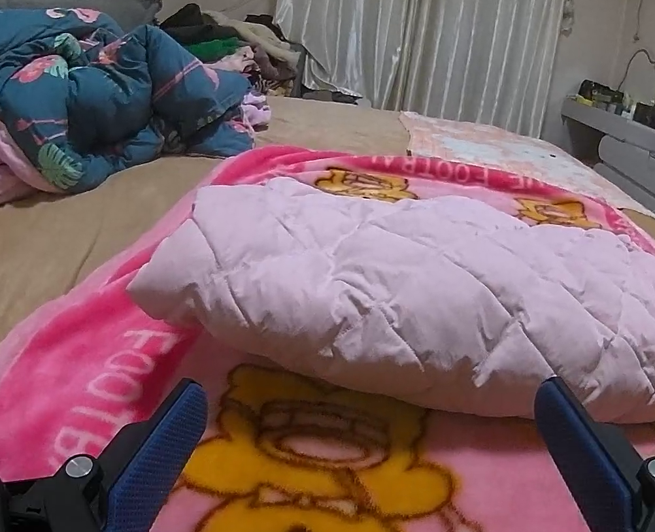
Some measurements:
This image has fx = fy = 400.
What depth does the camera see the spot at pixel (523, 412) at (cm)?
Estimated at 25.8 cm.
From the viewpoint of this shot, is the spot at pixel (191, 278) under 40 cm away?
yep
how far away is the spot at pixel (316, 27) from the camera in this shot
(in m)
It's 2.561 m away.
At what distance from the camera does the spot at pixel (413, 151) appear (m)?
Looks like 1.060 m.
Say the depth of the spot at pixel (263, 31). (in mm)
Depth: 2321 mm.
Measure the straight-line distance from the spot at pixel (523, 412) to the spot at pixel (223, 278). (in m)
~0.232 m
